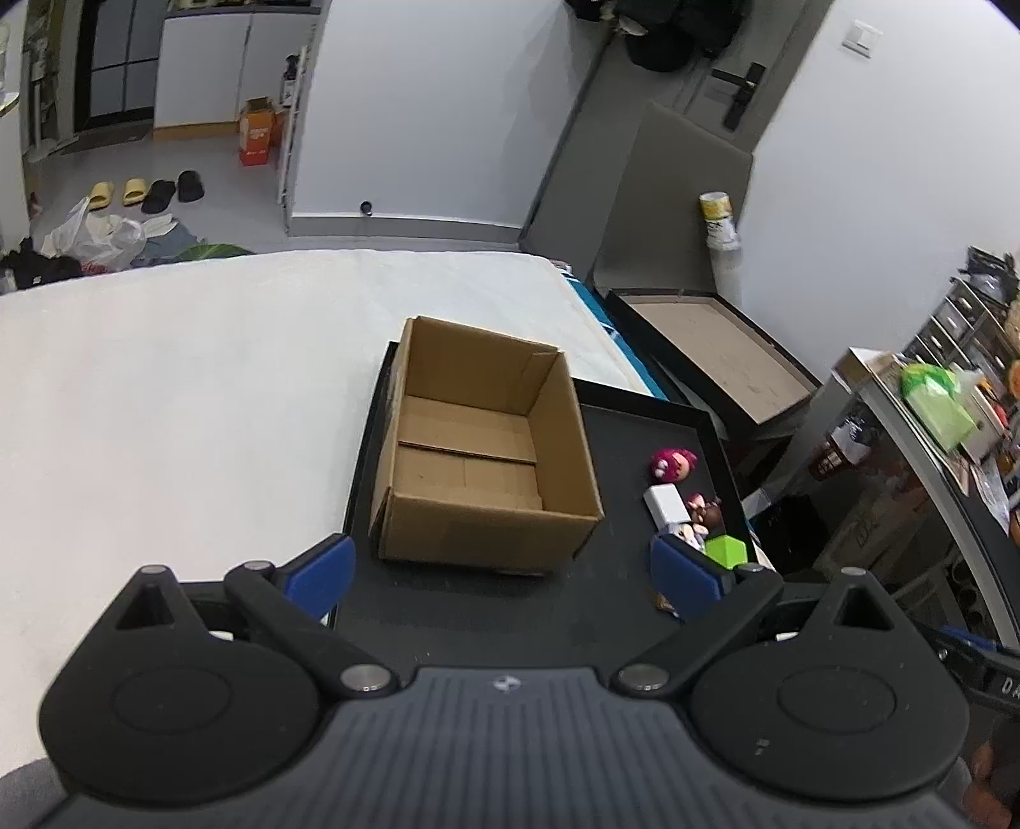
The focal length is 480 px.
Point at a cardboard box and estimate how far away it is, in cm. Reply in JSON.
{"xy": [486, 476], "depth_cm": 44.7}
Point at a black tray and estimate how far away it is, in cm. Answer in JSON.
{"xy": [593, 614], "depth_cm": 39.0}
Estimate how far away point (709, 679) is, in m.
0.06
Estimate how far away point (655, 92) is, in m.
1.13
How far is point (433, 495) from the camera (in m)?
0.41
